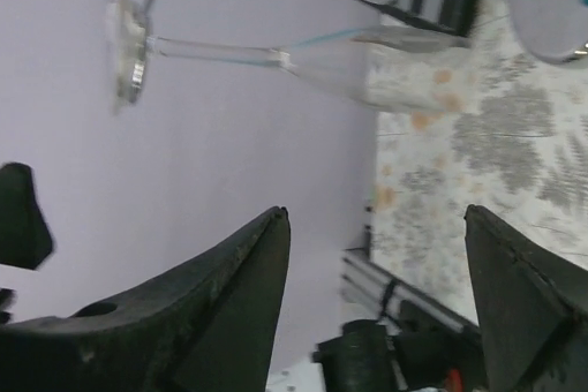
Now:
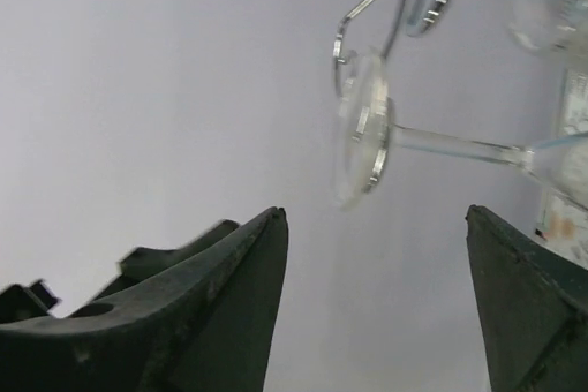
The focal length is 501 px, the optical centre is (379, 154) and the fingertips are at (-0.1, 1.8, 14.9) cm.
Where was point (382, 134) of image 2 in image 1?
[140, 45]
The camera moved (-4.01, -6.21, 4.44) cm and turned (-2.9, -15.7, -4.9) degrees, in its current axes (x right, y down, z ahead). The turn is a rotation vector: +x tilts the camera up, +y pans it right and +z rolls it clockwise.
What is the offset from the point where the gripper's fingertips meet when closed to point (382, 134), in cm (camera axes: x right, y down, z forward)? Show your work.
Same point in image 1: (140, 45)
Lens distortion: small
With the camera's turn undone = (140, 45) rotated by (2.9, 15.7, 4.9) degrees = (301, 15)
Disparity in y = 15 - 134 = -119 px
Pixels from centre = 15 - 154 = -139 px
Depth = (focal length * move down - pixels from centre * move ahead) / disparity = (501 * (-6.21) - (-139) * 4.44) / (-119) = (-3111.21 - (-617.16)) / (-119) = -2494.05 / (-119) = 21.0 cm
Right of the camera = (x - centre x) * depth / focal length = (382 - 379) * 21.0 / 501 = 0.1 cm
Down from the camera = (y - centre y) * depth / focal length = (134 - 154) * 21.0 / 501 = -0.8 cm
Offset = (right, down, depth) - fingertips = (0.1, -0.8, 21.0) - (-0.1, 1.8, 14.9) = (0.2, -2.6, 6.1) cm
If I closed now, would that point be between the fingertips? no
